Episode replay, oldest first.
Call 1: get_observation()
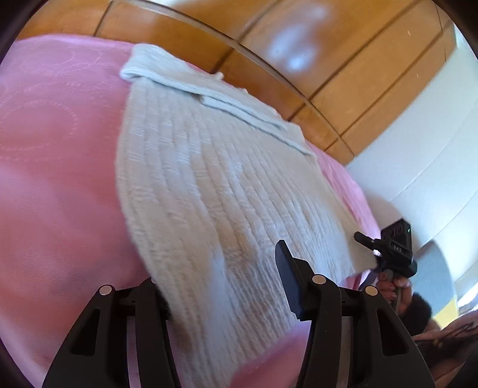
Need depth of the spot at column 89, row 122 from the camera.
Approximately 126 millimetres
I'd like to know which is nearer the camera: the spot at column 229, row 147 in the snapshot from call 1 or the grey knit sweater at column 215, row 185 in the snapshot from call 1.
The grey knit sweater at column 215, row 185 in the snapshot from call 1
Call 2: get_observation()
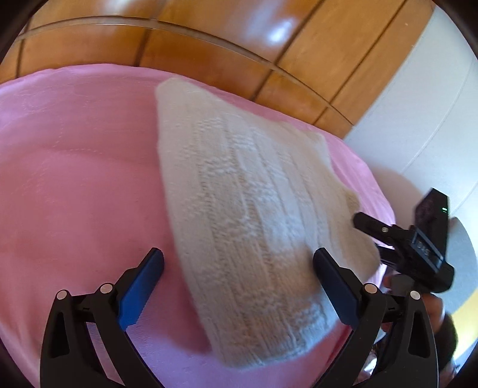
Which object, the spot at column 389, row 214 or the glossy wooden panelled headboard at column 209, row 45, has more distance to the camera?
The spot at column 389, row 214
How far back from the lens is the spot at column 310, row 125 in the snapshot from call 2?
Approximately 676 millimetres
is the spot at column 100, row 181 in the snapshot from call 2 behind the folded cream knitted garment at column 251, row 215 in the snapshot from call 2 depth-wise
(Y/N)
Y
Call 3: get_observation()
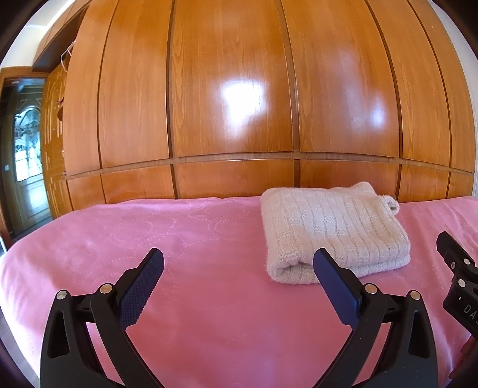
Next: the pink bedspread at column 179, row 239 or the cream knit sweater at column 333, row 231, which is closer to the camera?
The cream knit sweater
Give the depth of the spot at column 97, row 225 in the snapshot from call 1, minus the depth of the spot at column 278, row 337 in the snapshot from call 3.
-44 millimetres
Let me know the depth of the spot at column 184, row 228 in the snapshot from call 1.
Approximately 118 millimetres
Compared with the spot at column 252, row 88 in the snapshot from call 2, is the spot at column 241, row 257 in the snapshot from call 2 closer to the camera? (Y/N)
Y
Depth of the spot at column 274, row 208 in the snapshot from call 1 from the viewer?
Approximately 190 millimetres
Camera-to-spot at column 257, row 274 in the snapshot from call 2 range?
Approximately 93 millimetres
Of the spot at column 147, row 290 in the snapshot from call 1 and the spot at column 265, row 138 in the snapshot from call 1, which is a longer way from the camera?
The spot at column 265, row 138 in the snapshot from call 1
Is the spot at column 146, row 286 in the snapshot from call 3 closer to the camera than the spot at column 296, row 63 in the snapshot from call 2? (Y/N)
Y
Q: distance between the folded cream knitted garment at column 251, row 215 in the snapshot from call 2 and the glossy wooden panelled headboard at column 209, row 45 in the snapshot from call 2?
Approximately 482 millimetres
